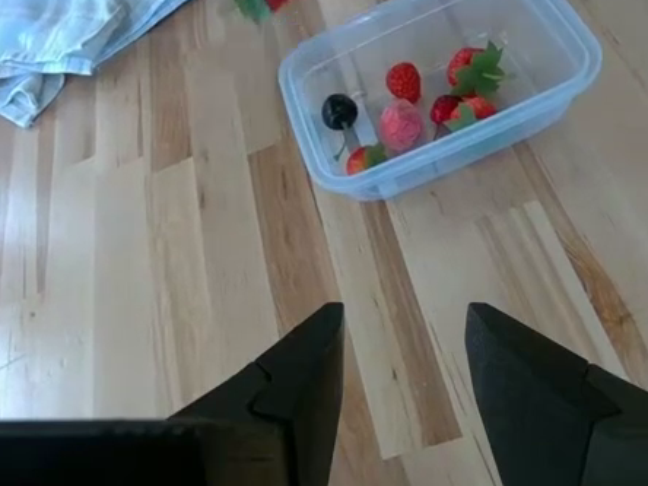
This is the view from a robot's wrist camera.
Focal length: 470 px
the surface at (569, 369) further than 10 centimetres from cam No
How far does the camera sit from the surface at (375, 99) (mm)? It's 332 millimetres away.
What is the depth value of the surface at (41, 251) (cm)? Depth: 39.3 centimetres.
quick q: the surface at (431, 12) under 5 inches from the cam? No
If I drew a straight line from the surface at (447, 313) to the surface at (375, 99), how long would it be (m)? Around 0.161 metres, point to point.
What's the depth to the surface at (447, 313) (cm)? The surface at (447, 313) sits about 26.2 centimetres away.
